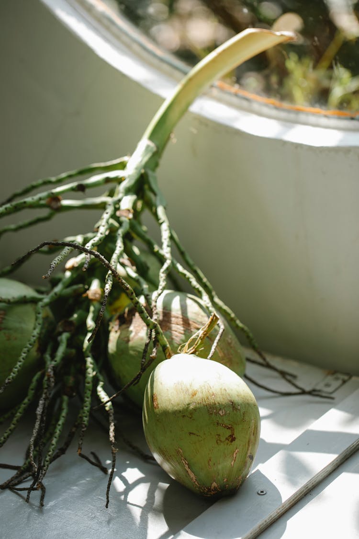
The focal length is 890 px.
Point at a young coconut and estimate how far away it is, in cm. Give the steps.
Pixel: (200, 423)
Edges: (173, 356), (229, 494)
Size in the image = √((229 - 173)² + (494 - 356)²) = 149 px
True size ≈ 19.2 cm
Depth = focal length × true size / size in the image = 890 × 19.2 / 149 = 114.7 cm
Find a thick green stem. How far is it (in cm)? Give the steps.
Pixel: (204, 80)
Edges: (129, 162), (266, 29)
Size in the image = √((266 - 129)² + (162 - 29)²) = 191 px
True size ≈ 33.6 cm
Depth = focal length × true size / size in the image = 890 × 33.6 / 191 = 156.6 cm
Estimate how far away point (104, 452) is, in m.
1.312
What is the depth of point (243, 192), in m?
1.583
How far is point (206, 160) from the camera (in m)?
1.631
